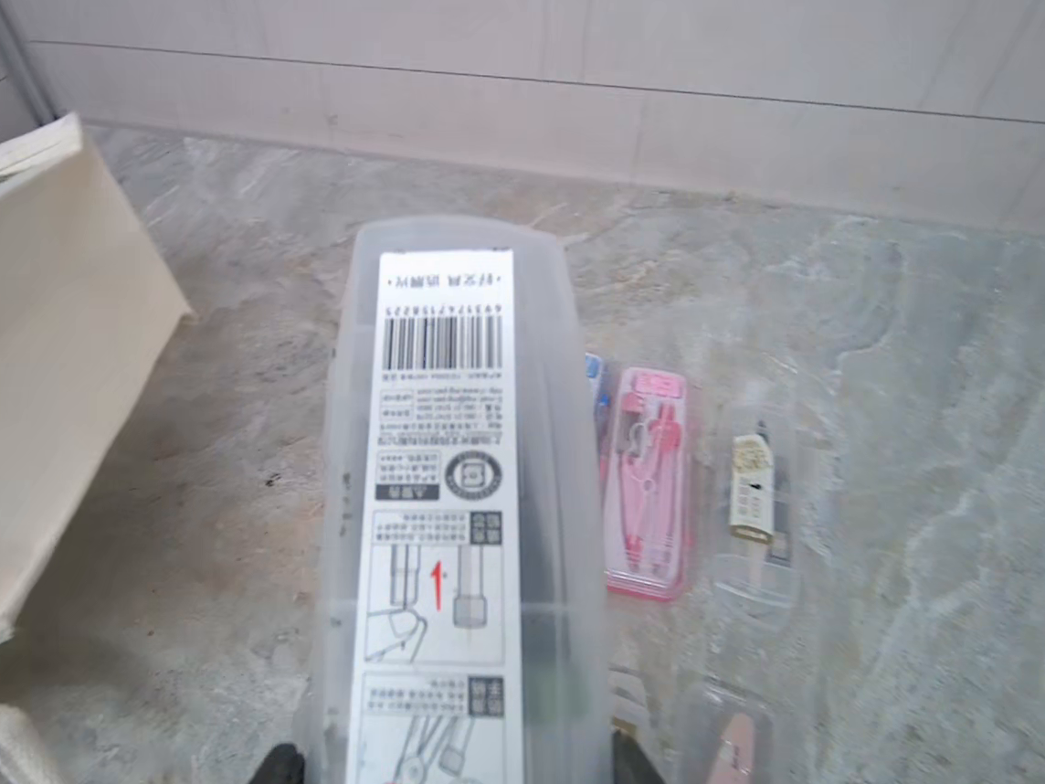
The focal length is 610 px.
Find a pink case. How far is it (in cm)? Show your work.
Location: (644, 482)
Edge pixels: (644, 367), (647, 596)
Size in the image = sqrt((647 - 644)^2 + (596 - 367)^2) = 229 px
Physical size ≈ 14.2 cm
Depth = focal length * physical size / size in the image = 610 * 14.2 / 229 = 37.8 cm
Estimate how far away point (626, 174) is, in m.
0.58
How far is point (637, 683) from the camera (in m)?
0.31
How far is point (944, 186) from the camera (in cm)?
50.3
